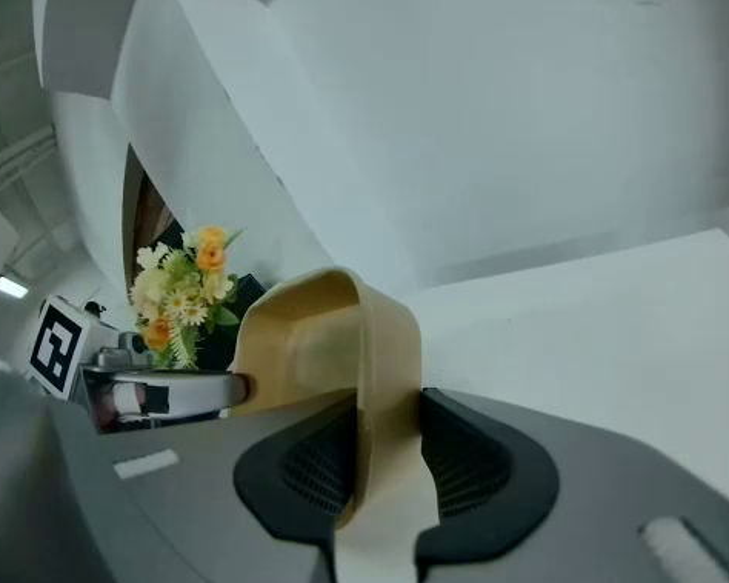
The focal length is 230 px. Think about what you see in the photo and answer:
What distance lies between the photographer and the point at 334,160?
35.0cm

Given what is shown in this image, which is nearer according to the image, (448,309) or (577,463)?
(577,463)

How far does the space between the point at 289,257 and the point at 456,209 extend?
30.3cm

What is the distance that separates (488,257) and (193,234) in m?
0.499

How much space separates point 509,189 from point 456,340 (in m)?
0.284

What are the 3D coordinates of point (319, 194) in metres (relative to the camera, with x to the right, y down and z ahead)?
(-0.069, -0.140, 0.322)

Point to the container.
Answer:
(320, 334)

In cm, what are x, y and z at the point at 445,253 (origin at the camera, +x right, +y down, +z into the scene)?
(16.7, -8.0, 45.7)

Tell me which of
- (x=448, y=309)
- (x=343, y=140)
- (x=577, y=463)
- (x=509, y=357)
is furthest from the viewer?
(x=343, y=140)

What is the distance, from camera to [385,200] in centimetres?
42.8

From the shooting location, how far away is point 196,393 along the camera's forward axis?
0.137 metres

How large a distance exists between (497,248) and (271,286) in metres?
0.454

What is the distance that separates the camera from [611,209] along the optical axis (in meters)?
0.250

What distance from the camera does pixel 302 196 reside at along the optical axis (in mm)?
301

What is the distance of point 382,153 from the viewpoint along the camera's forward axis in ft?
1.201

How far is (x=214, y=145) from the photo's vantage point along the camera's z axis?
279 millimetres

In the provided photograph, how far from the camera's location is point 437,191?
375 millimetres

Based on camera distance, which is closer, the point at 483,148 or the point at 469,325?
the point at 469,325
